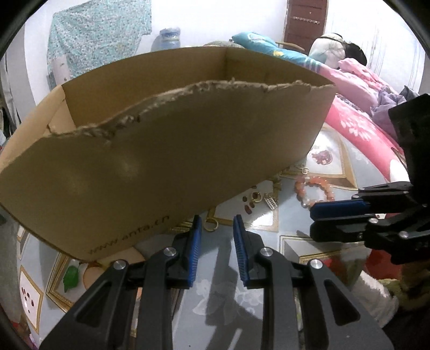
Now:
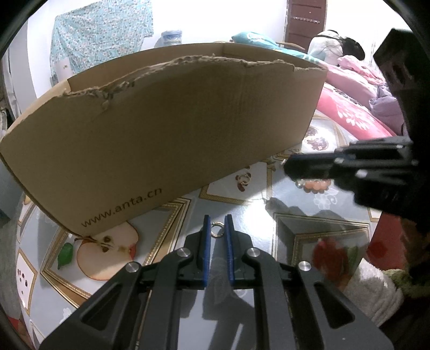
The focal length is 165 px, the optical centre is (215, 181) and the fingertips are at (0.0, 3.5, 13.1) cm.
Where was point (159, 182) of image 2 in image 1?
[166, 210]
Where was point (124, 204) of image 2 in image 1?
[130, 233]
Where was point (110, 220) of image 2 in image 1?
[116, 247]
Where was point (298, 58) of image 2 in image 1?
[301, 65]
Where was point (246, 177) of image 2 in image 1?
[252, 198]
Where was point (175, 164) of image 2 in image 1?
[182, 195]
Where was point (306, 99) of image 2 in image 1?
[315, 116]
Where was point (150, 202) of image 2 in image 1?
[156, 229]
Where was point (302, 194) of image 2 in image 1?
[307, 214]
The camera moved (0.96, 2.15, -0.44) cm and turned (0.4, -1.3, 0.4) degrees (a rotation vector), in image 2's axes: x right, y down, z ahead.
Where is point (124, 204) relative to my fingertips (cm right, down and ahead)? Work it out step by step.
Same point in image 1: (130, 233)
Lens distortion: too large to triangulate
Depth by eye ≈ 11.1 cm
Right of the camera ≈ -6.9 cm
Down from the camera ≈ 1.7 cm
From the fingertips = (right, down, depth) - fingertips = (-6.9, 1.7, 11.1) - (0.0, 3.5, 13.1) = (-6.9, -1.8, -2.0) cm
Between the fingers? no
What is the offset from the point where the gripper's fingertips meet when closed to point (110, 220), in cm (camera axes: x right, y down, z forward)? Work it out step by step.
Same point in image 1: (116, 247)
Lens distortion: too large to triangulate
Depth by eye ≈ 11.3 cm
Right of the camera ≈ -8.6 cm
Down from the camera ≈ 3.2 cm
From the fingertips = (right, down, depth) - fingertips = (-8.6, 3.2, 11.3) - (0.0, 3.5, 13.1) = (-8.6, -0.3, -1.8) cm
Between the fingers? no
